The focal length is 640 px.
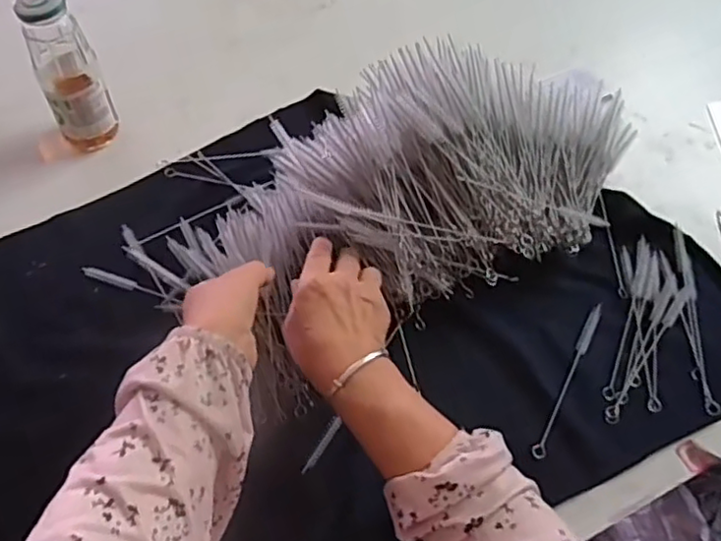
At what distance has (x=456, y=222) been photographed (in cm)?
55.7

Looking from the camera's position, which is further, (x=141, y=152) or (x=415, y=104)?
(x=141, y=152)

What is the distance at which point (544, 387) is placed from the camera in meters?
0.55

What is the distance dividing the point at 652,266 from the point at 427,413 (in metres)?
0.31

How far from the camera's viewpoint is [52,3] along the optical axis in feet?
1.79

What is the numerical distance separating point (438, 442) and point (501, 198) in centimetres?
23.5

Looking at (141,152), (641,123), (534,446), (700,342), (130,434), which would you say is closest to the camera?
(130,434)

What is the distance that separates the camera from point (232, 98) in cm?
72.2

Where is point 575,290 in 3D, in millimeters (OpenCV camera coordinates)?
(199, 18, 602)

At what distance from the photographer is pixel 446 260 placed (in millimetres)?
559

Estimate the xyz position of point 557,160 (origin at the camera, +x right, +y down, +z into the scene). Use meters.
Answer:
(0.187, -0.105, 0.617)

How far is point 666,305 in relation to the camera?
601mm

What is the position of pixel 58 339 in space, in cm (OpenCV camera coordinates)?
(-26.3, 6.0, 55.3)

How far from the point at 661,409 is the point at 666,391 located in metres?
0.02

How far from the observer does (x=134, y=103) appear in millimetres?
714

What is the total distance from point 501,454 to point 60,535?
10.11 inches

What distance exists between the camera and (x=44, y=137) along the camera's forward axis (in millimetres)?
684

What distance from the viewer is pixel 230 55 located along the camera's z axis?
0.78 meters

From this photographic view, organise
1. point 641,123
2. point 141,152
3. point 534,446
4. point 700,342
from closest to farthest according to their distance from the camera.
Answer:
point 534,446 → point 700,342 → point 141,152 → point 641,123

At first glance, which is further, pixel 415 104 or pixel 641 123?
pixel 641 123

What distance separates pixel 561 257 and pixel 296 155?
26.6 cm

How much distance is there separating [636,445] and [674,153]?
343mm

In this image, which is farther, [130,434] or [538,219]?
[538,219]
